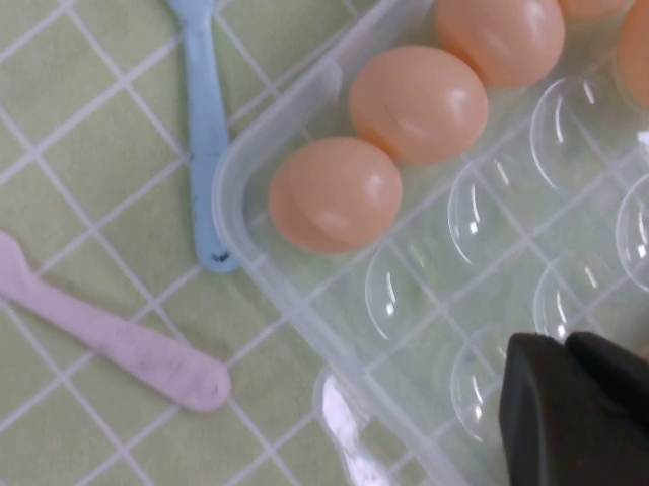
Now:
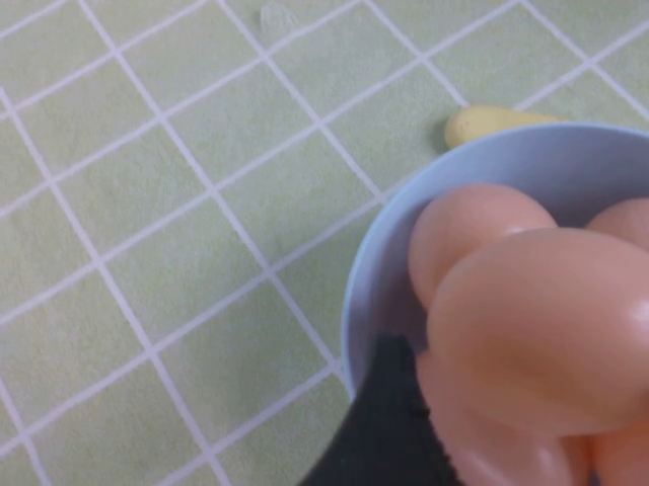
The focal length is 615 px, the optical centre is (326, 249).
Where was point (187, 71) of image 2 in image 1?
out of view
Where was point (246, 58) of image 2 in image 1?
out of view
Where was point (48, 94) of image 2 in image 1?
out of view
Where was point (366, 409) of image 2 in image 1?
on the gripper
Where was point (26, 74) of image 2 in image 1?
out of view
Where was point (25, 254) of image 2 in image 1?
out of view
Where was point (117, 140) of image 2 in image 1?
out of view
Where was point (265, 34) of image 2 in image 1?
out of view
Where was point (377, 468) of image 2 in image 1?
on the gripper
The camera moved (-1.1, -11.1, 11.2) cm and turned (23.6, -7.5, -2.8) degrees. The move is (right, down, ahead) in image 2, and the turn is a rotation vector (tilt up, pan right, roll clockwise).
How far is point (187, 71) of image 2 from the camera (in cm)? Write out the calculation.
Same point in image 1: out of view, so can't triangulate
Estimated depth ≈ 27.2 cm
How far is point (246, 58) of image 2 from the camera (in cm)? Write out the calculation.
Same point in image 1: out of view, so can't triangulate
Estimated depth ≈ 27.2 cm
